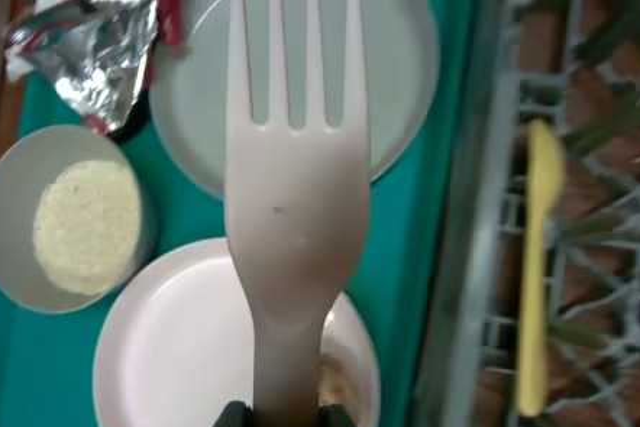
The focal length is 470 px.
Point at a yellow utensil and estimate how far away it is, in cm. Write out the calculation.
Location: (546, 151)
Edges: (533, 416), (548, 124)
Span in pixels = √((548 − 533)² + (416 − 124)²) = 292 px
Actual span ≈ 15.4 cm
Depth = focal length × actual span ÷ span in pixels = 470 × 15.4 ÷ 292 = 24.8 cm
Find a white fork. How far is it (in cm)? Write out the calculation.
Location: (296, 174)
Edges: (232, 254), (361, 254)
Span in pixels = 361 − 232 = 129 px
Actual span ≈ 2.6 cm
Depth = focal length × actual span ÷ span in pixels = 470 × 2.6 ÷ 129 = 9.5 cm
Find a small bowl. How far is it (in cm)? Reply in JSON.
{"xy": [61, 145], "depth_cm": 31.3}
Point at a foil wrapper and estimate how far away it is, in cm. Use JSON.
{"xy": [87, 39], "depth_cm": 30.3}
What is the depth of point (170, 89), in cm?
32.2
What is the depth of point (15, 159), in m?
0.309
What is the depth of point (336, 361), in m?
0.288
